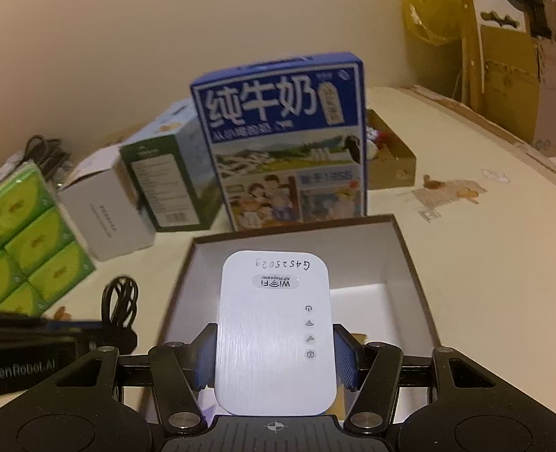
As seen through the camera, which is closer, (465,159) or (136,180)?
(136,180)

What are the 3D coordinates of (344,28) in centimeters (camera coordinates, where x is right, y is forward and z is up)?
(26.1, 104.1, 79.8)

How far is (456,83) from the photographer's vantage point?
3.645 ft

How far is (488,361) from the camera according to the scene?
288mm

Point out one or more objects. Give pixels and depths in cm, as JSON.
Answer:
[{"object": "open box", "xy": [408, 259], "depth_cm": 29.5}]

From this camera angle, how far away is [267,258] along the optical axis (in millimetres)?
149

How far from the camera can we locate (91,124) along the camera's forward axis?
105.4cm

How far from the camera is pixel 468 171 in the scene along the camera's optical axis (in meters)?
0.620

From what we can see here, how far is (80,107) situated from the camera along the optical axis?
3.298 ft

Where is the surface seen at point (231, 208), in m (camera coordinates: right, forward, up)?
(-0.074, 0.496, 0.029)

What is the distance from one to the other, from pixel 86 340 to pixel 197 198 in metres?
0.438

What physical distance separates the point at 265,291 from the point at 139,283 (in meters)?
0.442

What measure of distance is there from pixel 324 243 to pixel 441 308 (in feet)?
0.610

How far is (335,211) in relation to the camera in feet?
1.620

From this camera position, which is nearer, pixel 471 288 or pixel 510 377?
pixel 510 377

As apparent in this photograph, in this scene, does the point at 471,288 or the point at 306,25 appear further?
the point at 306,25

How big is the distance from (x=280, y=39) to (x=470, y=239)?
99.0cm

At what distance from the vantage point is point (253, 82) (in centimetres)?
37.4
